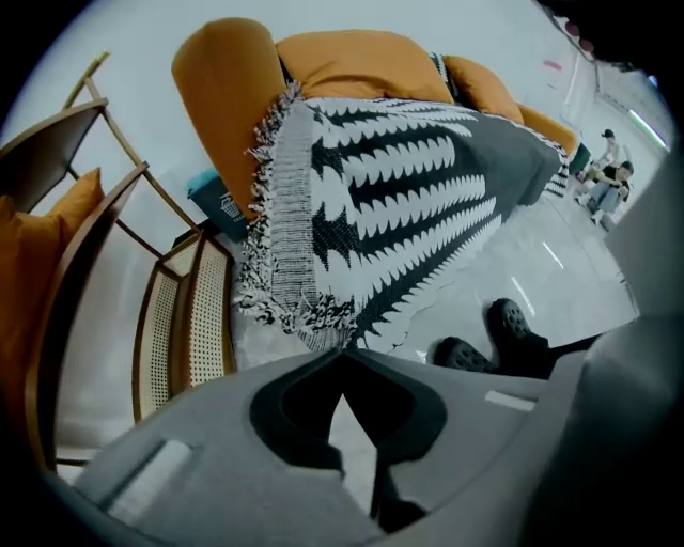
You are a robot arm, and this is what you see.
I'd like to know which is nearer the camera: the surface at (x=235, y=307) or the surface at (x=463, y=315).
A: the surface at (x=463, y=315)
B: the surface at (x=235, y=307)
A
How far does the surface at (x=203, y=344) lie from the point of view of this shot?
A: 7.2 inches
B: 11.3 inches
B
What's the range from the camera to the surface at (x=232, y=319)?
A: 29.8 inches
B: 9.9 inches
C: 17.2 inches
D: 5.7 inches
C
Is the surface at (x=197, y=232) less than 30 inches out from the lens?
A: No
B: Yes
B
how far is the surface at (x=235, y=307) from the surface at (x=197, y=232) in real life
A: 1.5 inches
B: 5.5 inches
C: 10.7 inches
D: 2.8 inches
C
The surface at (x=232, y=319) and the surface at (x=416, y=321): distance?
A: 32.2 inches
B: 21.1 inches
B
